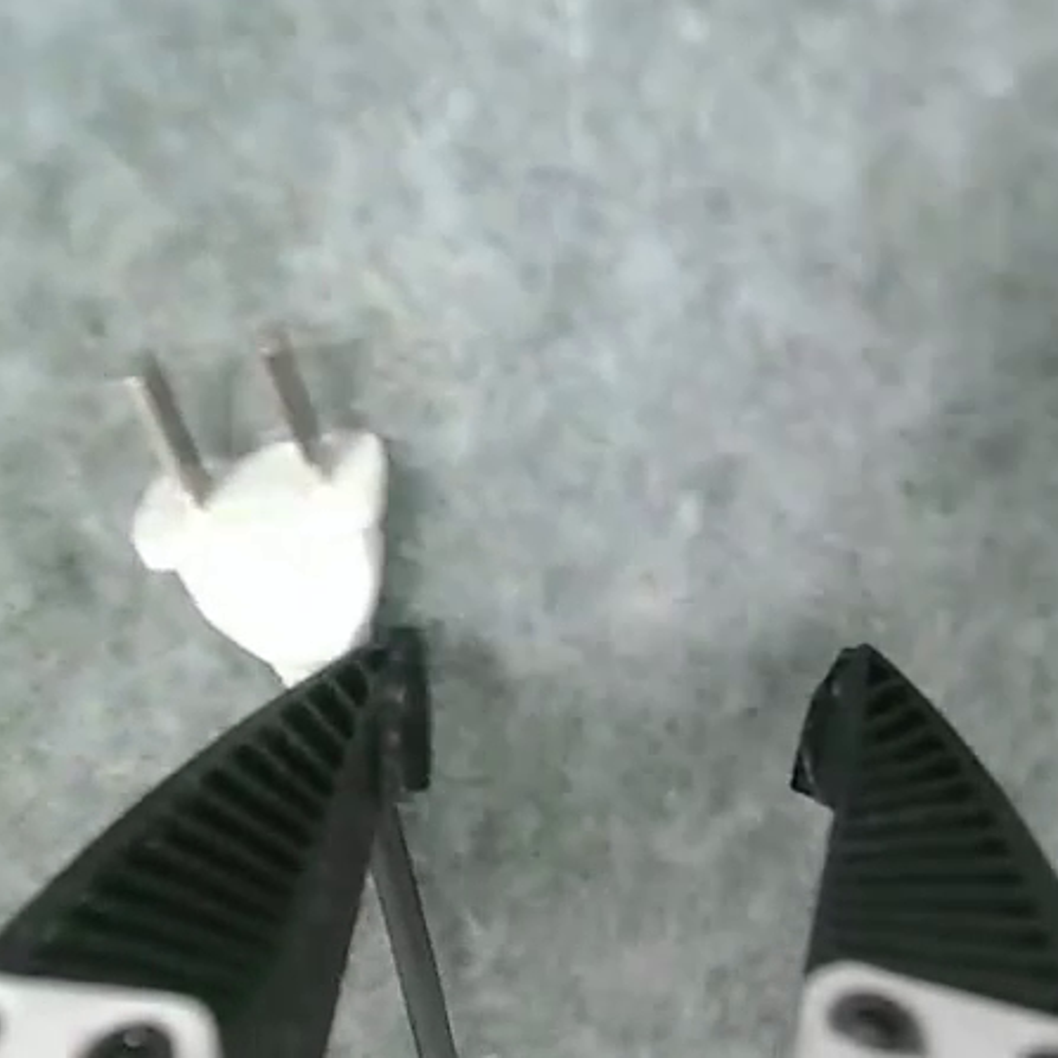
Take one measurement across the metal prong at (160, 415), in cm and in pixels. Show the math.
True span ≈ 1.6 cm
Edges: (137, 361), (198, 502)
Span in pixels = √((198 − 137)² + (502 − 361)²) = 154 px
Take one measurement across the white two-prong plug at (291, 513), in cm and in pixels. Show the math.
True span ≈ 2.6 cm
Edges: (135, 515), (381, 512)
Span in pixels = √((381 − 135)² + (515 − 512)²) = 246 px
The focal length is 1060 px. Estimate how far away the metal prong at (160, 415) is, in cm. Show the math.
Distance from the camera = focal length × true span ÷ span in pixels = 1060 × 1.6 ÷ 154 = 11.0 cm
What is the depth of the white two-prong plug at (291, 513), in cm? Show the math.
Distance from the camera = focal length × true span ÷ span in pixels = 1060 × 2.6 ÷ 246 = 11.2 cm
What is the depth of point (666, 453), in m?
0.113
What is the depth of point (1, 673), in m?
0.121
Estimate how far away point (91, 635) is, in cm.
12.0
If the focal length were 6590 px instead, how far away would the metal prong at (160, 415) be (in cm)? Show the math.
Distance from the camera = focal length × true span ÷ span in pixels = 6590 × 1.6 ÷ 154 = 68.5 cm
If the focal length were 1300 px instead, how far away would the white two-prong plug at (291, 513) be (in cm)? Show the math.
Distance from the camera = focal length × true span ÷ span in pixels = 1300 × 2.6 ÷ 246 = 13.7 cm
